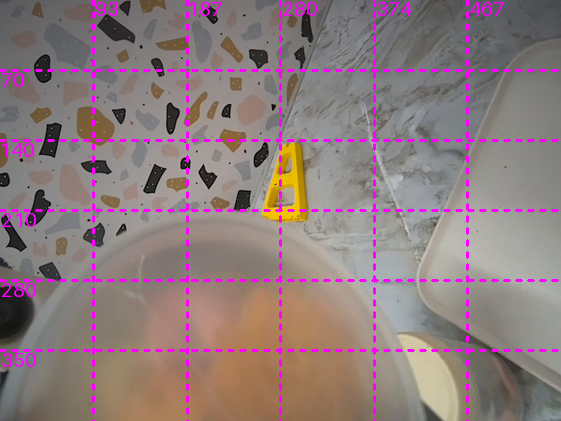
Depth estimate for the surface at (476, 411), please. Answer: 32 cm
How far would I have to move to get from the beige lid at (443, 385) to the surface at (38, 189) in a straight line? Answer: 59 cm
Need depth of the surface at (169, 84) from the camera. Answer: 65 cm
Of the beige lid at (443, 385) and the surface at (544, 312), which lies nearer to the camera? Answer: the beige lid at (443, 385)
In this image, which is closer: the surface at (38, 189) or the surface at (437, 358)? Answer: the surface at (437, 358)
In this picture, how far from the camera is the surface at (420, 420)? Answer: 9 cm
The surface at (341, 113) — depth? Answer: 61 cm
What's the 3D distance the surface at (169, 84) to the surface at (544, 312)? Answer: 57 cm
